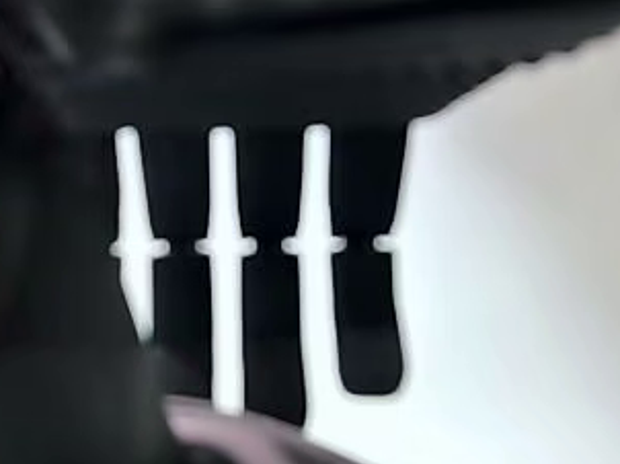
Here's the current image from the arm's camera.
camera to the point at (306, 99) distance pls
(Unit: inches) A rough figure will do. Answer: about 3 inches
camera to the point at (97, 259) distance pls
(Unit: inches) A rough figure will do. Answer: about 3 inches
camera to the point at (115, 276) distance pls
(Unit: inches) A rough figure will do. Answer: about 3 inches
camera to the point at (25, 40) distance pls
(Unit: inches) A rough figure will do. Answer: about 2 inches
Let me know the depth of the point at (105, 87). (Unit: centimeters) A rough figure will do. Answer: about 6 centimeters
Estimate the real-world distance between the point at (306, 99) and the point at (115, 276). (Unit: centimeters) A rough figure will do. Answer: about 3 centimeters
